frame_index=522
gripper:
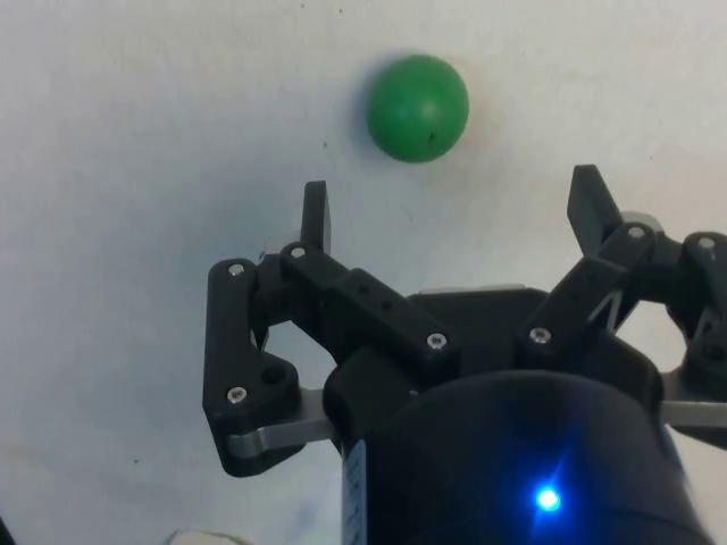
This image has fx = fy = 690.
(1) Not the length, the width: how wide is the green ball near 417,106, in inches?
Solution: 1.7 inches
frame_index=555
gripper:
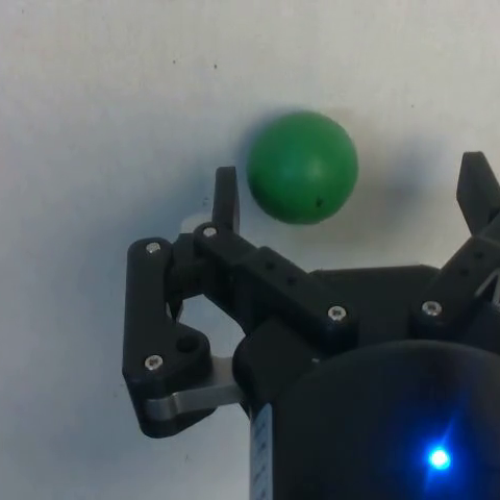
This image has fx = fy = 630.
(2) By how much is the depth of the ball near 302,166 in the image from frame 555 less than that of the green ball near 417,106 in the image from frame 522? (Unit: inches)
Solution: 1.8 inches
